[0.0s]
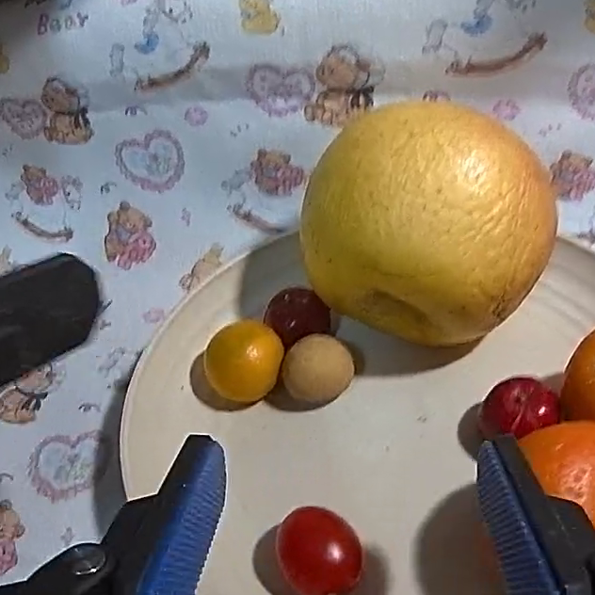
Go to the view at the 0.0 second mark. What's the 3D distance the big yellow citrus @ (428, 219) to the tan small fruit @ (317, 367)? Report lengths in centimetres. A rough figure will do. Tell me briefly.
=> Roughly 6 centimeters.
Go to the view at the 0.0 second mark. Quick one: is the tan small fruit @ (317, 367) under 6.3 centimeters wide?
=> yep
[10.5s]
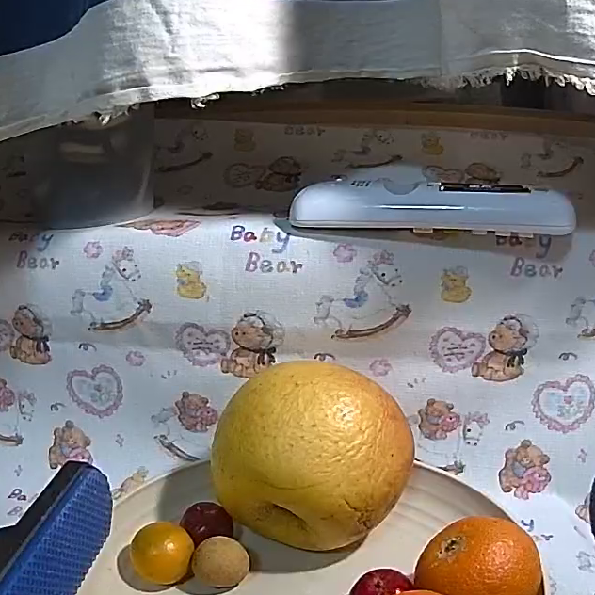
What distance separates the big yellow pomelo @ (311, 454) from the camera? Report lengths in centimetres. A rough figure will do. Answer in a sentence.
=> That's 22 centimeters.
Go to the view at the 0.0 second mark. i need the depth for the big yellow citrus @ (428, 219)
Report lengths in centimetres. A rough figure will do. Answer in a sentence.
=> I'd estimate 17 centimeters.
